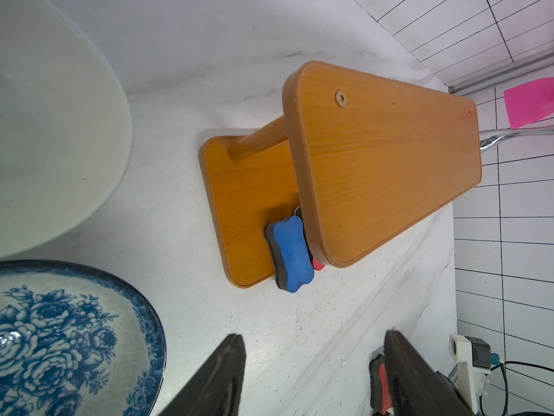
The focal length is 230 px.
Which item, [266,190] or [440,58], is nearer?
[266,190]

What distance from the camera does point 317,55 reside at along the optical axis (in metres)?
0.31

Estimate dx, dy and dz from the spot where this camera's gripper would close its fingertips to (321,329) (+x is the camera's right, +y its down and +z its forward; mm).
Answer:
(47, 98, 205)

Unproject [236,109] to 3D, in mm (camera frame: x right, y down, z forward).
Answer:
(-39, -93, 243)

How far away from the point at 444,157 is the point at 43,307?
30.7cm

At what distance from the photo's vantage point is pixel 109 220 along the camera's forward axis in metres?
0.18

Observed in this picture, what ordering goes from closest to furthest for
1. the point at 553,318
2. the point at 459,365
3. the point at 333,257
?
the point at 333,257 → the point at 459,365 → the point at 553,318

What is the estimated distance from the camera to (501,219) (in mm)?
538

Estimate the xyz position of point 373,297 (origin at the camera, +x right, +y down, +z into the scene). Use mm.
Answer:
(162, 139, 367)

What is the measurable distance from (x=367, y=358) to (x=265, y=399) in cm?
18.9

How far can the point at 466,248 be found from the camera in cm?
60.4

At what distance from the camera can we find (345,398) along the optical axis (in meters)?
0.32

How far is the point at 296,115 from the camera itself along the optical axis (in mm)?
105

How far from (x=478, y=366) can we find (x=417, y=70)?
54.0 cm

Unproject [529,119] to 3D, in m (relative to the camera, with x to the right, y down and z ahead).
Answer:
(0.532, -0.177, 0.426)

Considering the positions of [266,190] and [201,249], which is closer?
[201,249]

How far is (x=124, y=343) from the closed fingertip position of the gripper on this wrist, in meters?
0.14

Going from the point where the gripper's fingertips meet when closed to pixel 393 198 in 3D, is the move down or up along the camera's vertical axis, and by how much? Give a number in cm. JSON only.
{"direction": "up", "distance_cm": 5.7}

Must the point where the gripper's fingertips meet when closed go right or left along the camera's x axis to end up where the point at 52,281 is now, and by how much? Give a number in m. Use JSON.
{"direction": "left", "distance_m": 0.138}

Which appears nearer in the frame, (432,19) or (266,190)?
(266,190)

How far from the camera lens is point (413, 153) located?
162mm

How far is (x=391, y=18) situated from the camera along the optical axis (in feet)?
1.34

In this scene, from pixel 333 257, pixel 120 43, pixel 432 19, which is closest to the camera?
pixel 333 257

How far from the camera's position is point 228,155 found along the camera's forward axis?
22.8cm

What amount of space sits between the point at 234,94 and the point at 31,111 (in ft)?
0.47

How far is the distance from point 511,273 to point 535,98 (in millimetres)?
388

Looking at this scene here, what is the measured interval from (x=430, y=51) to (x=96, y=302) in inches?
26.49
